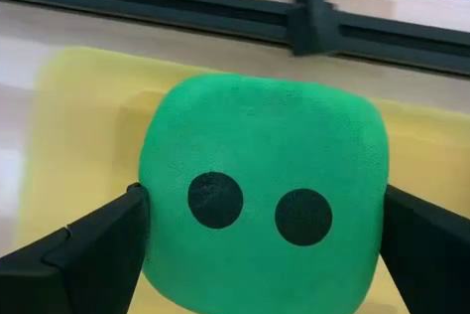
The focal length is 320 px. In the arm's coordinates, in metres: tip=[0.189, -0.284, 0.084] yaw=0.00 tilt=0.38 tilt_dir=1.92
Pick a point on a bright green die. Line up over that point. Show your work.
Bright green die: pixel (264, 157)
Spot straight below the gripper: (269, 203)
Gap right in the image ≈ -0.001 m
Gap up in the image ≈ 0.015 m
Image right, in the arm's axes = (cos(yaw), sin(yaw)) = (cos(0.00), sin(0.00)) = (1.000, 0.000)
Image up, in the arm's axes = (-sin(yaw), cos(yaw)) = (0.000, 1.000)
Move = gap right × image right + gap up × image up = -0.001 × (1.000, 0.000) + 0.015 × (0.000, 1.000) = (-0.001, 0.015) m
Target = tip + move = (0.189, -0.284) + (-0.001, 0.015) = (0.188, -0.269) m
Length of the move = √((-0.001)² + 0.015²) = 0.015 m
Lined up to begin with (within 0.02 m)? 0.015 < 0.02, so yes
